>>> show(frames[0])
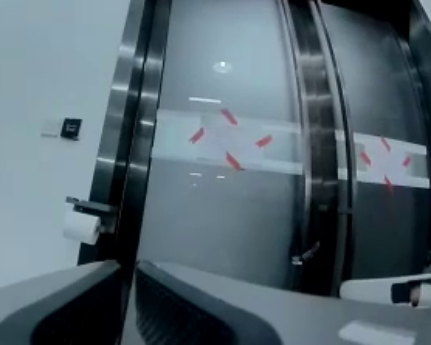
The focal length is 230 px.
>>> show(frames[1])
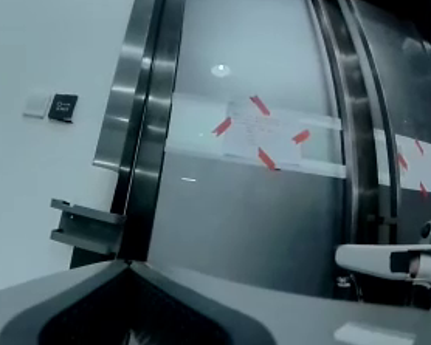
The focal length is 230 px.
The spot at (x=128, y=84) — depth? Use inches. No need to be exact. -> 24
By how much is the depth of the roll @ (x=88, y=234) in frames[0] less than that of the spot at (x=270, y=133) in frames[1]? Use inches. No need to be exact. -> 12
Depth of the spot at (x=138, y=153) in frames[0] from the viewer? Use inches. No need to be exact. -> 41
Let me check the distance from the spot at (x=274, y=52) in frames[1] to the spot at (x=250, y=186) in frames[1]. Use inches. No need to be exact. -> 24
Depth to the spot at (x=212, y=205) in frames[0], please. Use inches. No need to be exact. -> 42
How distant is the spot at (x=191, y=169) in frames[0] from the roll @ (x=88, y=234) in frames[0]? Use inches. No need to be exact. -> 22
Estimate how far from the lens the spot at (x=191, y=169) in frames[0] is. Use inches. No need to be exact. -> 42
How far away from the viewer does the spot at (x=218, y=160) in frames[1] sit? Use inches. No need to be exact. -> 34
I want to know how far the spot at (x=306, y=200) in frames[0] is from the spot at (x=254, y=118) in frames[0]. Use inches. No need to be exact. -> 17
